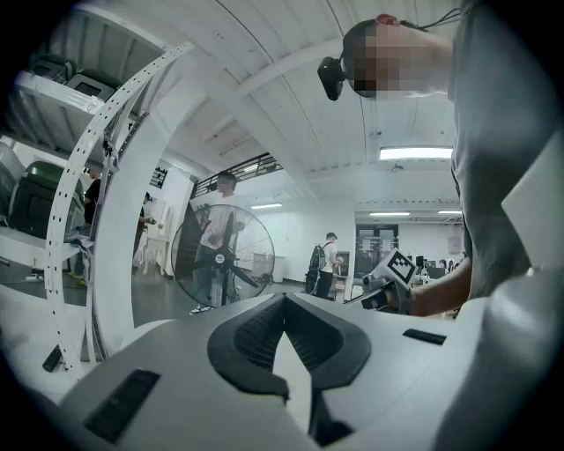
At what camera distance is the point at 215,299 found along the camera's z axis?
0.843m

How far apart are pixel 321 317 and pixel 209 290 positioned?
102.8cm

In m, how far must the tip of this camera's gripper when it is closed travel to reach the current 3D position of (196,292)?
1.027

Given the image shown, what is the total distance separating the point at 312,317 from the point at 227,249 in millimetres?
949

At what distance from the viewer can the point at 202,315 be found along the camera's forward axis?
6.6 centimetres

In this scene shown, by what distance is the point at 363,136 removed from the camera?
182.1 cm

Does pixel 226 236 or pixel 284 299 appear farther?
pixel 226 236

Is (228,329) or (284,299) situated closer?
(228,329)

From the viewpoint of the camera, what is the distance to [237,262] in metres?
0.924

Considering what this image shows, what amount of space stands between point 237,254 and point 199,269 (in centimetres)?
29.9

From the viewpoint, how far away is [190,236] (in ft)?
2.791

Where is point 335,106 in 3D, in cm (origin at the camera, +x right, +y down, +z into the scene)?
(76.1, -171.3, 144.0)

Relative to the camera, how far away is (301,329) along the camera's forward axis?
8.0 cm

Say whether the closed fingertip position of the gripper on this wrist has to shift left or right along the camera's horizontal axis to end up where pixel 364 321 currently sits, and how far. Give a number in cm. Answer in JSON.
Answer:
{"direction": "right", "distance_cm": 3.9}

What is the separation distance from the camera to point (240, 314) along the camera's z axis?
72 millimetres

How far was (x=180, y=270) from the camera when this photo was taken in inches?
30.78

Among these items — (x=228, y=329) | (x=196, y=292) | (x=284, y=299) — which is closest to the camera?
(x=228, y=329)

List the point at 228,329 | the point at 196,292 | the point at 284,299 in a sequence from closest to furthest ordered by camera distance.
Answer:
the point at 228,329 < the point at 284,299 < the point at 196,292

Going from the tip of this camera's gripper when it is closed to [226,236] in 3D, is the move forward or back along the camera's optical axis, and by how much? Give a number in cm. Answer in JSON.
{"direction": "forward", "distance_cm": 82.4}

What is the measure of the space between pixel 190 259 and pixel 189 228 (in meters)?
0.224

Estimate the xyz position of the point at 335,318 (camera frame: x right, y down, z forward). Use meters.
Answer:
(0.032, 0.055, 0.066)

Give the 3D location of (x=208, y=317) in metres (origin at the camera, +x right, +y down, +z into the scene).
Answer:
(-0.045, 0.056, 0.065)

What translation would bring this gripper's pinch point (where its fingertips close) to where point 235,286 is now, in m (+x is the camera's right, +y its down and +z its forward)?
(-0.347, 0.396, 0.783)

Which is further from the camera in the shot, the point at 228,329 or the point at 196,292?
the point at 196,292

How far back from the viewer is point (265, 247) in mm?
989

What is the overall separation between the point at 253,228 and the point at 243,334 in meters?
0.957

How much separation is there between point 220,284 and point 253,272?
254 mm
